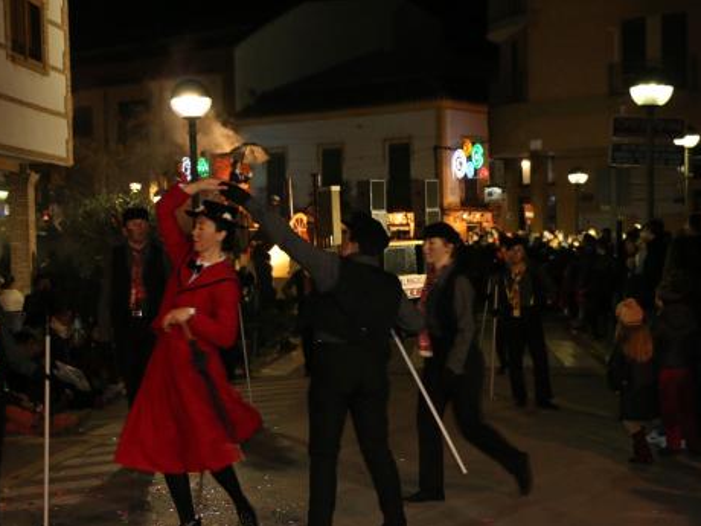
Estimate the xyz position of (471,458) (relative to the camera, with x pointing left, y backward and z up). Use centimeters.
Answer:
(-99, -895, -160)

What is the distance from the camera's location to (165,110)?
47717 millimetres

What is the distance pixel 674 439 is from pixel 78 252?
16124mm

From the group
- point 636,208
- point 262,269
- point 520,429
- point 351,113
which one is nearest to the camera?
point 520,429

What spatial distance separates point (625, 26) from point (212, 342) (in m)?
29.0

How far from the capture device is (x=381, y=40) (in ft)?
163

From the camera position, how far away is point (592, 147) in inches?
1313

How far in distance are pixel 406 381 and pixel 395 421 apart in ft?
9.93

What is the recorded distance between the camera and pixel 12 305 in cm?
1440

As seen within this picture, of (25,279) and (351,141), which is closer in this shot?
(25,279)

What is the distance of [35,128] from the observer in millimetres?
16976

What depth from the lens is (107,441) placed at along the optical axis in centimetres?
1002

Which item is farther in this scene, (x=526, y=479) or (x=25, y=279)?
(x=25, y=279)

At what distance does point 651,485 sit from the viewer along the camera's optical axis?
796cm

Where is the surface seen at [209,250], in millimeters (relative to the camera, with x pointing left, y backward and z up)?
(800, -6240, 69)

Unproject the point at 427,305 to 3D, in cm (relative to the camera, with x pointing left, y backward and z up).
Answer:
(-53, -750, -29)

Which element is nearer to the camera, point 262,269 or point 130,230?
point 130,230

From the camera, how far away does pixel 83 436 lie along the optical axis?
404 inches

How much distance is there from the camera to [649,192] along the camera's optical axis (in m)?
15.3

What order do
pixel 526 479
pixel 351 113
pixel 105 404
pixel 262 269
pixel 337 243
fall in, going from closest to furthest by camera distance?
pixel 526 479 → pixel 105 404 → pixel 262 269 → pixel 337 243 → pixel 351 113

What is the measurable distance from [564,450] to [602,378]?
4854 millimetres

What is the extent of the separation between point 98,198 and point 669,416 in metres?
20.0

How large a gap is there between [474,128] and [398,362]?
30.8 meters
